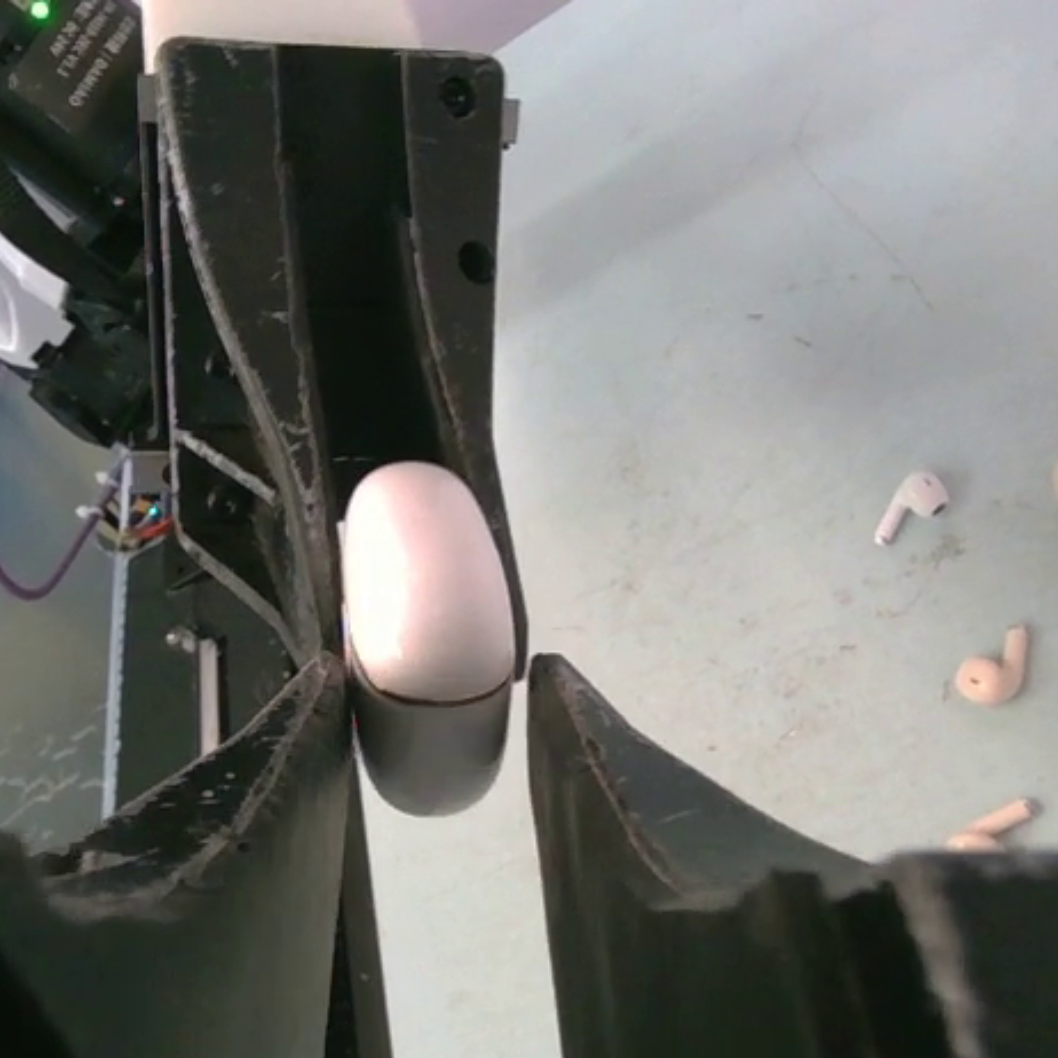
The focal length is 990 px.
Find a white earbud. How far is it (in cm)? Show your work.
Location: (988, 676)
Opposite edges: (964, 696), (1026, 652)
Apparent size = sqrt((1026 - 964)^2 + (696 - 652)^2) = 76 px
True size ≈ 2.6 cm
Distance from the camera = focal length * true size / apparent size = 990 * 2.6 / 76 = 33.9 cm
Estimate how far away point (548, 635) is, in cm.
44.1
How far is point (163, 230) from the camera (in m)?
0.195
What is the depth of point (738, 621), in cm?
39.5
